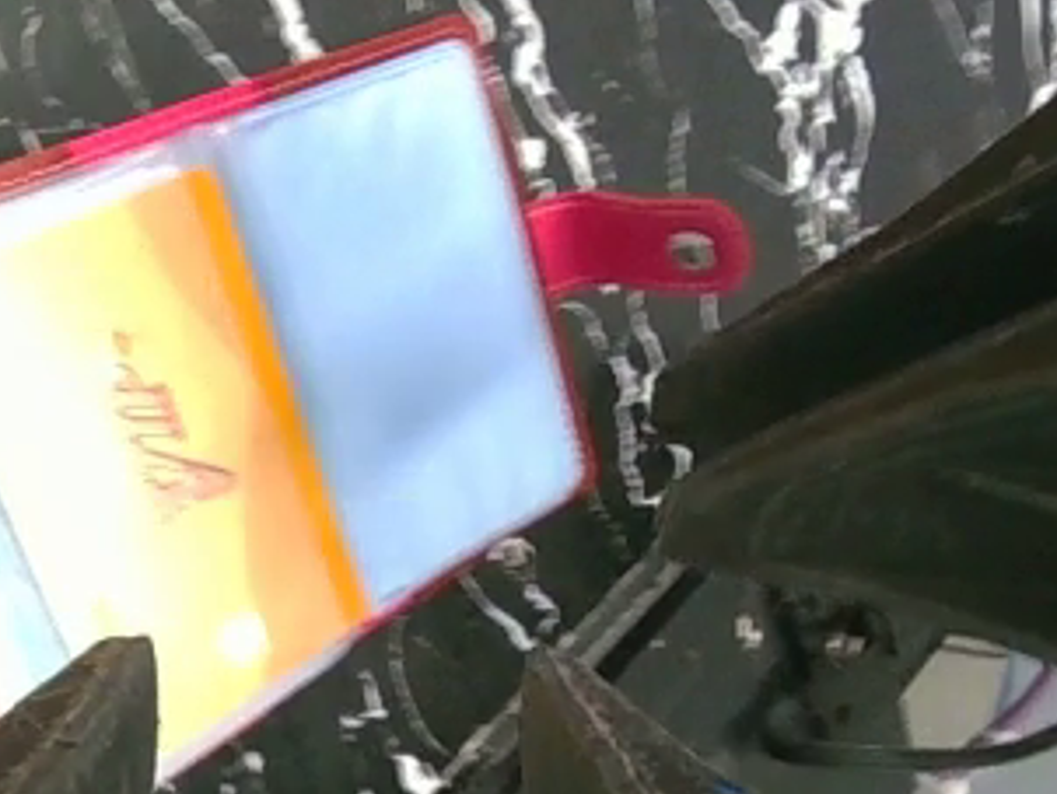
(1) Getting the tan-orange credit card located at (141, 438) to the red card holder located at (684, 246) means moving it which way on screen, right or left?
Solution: Right
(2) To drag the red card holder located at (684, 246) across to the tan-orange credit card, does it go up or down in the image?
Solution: Down
